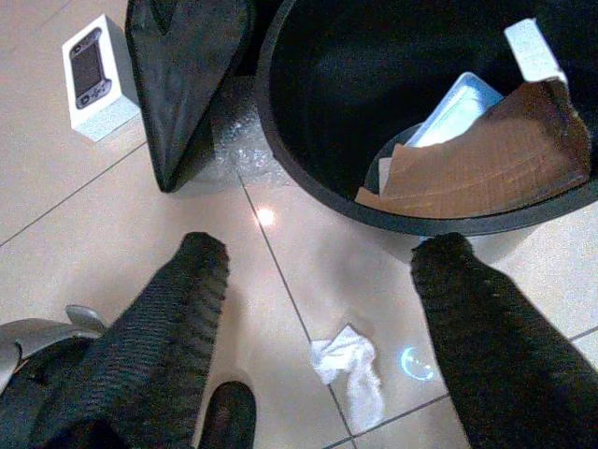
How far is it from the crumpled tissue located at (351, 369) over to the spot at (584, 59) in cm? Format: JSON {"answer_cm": 38.3}
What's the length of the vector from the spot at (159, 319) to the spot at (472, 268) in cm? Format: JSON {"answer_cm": 6.3}
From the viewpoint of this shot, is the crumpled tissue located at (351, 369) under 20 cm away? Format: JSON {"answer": false}
